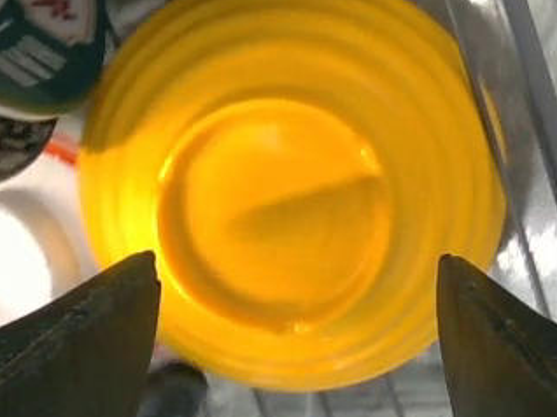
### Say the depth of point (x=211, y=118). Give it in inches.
It's roughly 6.9in from the lens.

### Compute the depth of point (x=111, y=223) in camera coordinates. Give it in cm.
19.8cm or so.

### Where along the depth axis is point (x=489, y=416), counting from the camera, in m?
About 0.103m from the camera.

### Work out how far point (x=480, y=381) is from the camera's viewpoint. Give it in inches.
I'd say 4.2in.

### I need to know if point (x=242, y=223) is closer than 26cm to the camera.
Yes.

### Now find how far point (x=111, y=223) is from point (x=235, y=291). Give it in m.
~0.041m

